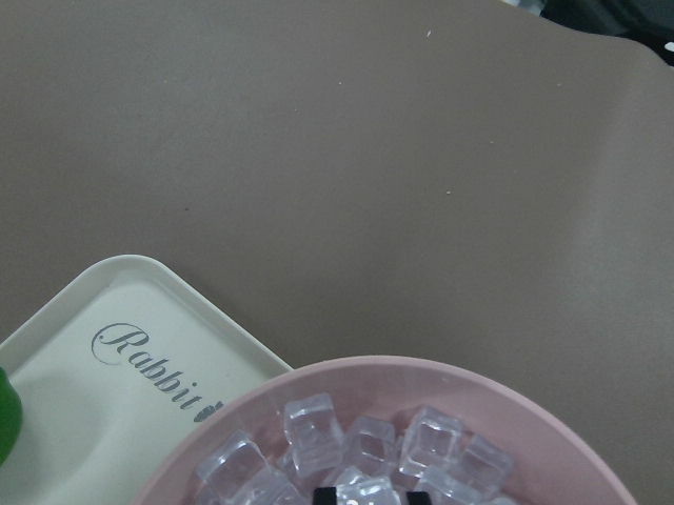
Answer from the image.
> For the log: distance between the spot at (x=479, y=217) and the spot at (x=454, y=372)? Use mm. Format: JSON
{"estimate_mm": 172}
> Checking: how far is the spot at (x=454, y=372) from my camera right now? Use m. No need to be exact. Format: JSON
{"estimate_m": 0.19}
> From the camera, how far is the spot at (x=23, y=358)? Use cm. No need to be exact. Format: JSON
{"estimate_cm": 27}
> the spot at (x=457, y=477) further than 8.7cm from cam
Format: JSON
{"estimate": true}
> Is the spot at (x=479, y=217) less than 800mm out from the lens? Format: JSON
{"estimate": true}
